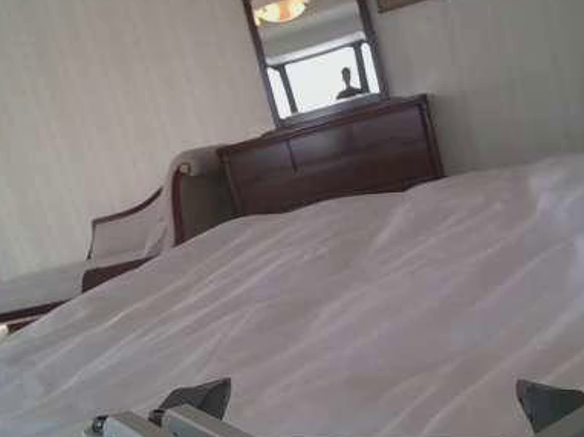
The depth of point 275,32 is three hundred fifty-eight centimetres.
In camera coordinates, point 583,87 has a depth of three hundred twenty-three centimetres.
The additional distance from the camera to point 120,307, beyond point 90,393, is thirty-nine centimetres.
